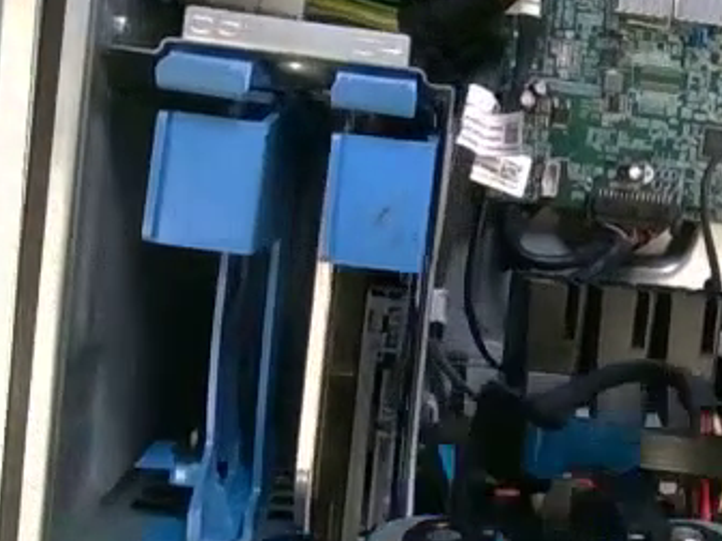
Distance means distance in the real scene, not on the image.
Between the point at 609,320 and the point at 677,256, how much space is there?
100 mm

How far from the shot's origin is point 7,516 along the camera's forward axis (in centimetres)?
16.8

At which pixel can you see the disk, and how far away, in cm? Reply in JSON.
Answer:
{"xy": [368, 406], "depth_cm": 18.2}

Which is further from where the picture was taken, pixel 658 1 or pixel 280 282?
pixel 658 1

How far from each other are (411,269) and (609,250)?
0.149 m

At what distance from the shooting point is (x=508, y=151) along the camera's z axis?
9.53 inches

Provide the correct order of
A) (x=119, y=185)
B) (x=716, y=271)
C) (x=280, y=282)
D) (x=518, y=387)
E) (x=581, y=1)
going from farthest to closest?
(x=581, y=1), (x=716, y=271), (x=518, y=387), (x=280, y=282), (x=119, y=185)

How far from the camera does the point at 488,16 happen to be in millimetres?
234

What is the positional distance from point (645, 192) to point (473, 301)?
0.250 ft

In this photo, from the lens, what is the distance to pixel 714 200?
30.4 centimetres

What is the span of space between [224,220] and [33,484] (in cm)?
5.9

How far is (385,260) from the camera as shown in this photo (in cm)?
17.2

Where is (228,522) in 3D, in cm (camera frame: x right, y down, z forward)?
(-2.9, 5.7, 20.1)

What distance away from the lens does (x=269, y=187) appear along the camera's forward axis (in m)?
0.179

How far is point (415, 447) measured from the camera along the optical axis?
0.609ft

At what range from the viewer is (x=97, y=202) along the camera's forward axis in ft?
0.563

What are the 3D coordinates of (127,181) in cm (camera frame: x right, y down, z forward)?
(-4.8, -1.9, 18.6)

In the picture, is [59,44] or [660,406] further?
[660,406]
